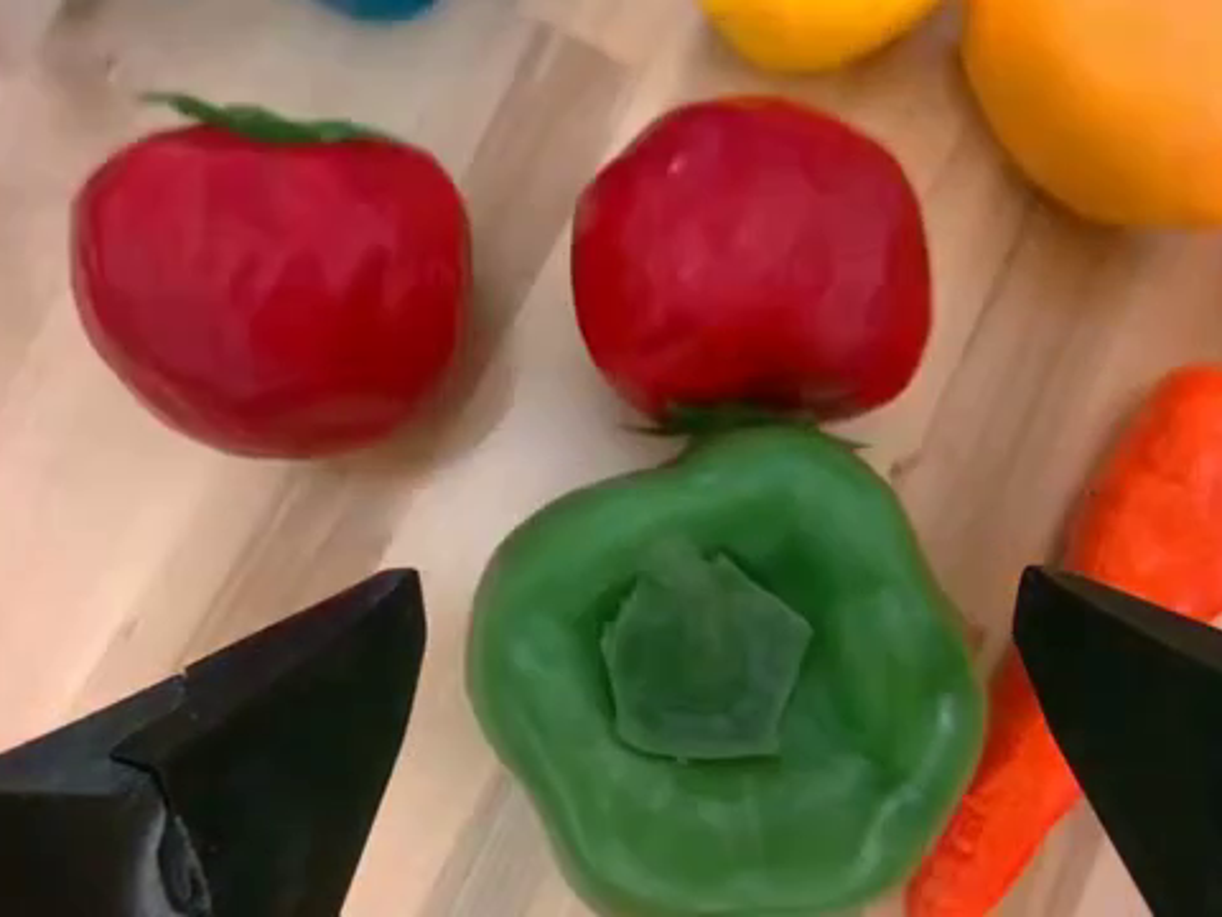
Does the red fruit located at (x=752, y=271) come in narrower than 10 centimetres?
Yes
With respect to the red fruit located at (x=752, y=271), does the green pepper appear down or up in the frame?
Down
